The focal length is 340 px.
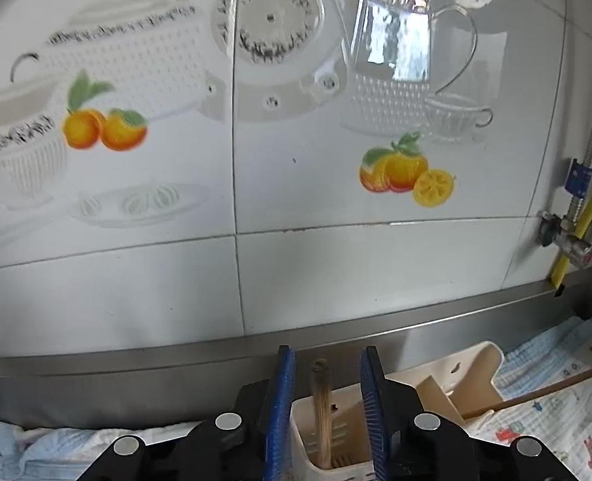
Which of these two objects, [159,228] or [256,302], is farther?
[256,302]

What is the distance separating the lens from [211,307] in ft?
0.966

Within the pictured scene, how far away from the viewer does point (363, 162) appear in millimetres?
263

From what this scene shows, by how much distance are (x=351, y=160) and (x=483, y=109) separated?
0.455 feet

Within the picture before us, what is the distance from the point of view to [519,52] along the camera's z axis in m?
0.238

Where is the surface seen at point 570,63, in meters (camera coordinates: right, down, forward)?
(0.299, -0.212, 0.249)

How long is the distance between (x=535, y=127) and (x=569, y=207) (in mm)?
119

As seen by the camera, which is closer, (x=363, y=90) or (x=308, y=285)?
(x=363, y=90)

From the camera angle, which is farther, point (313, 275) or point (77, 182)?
point (313, 275)

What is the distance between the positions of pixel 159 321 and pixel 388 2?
32.6 cm

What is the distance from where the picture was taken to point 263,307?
1.010 feet

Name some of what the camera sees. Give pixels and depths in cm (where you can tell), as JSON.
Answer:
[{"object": "tiled wall", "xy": [379, 267], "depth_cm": 32.0}, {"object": "wooden chopstick", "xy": [321, 411]}]

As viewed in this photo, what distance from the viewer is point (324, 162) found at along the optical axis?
25.6cm

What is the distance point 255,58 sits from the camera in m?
0.207

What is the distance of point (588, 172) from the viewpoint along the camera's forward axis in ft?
0.918

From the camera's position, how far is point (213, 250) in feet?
0.881

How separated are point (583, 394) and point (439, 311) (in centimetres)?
30.2

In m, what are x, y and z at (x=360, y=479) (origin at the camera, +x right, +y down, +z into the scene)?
(0.043, 0.170, 0.197)
